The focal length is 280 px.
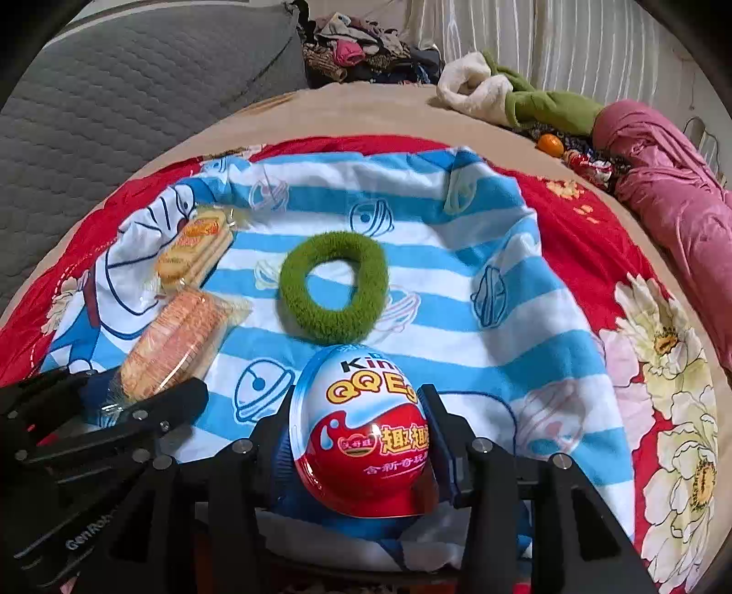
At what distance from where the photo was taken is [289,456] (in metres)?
0.086

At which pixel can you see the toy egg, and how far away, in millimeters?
[362,430], 78 millimeters

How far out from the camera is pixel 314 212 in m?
0.210

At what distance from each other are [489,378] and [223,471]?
0.421ft

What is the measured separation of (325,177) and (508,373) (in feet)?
0.604

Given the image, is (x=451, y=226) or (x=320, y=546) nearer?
(x=320, y=546)

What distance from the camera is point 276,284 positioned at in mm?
180

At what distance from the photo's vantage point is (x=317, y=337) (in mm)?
146

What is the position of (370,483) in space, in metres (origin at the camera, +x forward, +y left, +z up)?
(0.074, -0.002, -0.049)

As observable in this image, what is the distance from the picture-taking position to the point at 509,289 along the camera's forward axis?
137 millimetres

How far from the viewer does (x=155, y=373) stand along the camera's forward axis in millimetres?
113

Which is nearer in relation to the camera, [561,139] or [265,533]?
[265,533]

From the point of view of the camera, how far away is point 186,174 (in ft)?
1.046

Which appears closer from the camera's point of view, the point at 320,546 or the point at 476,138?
the point at 320,546

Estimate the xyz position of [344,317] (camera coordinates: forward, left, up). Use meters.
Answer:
(0.141, 0.010, 0.001)

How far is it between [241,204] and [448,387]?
0.209 metres

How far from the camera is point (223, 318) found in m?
0.151

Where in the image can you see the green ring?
(334, 288)

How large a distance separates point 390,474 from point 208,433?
10.2 cm
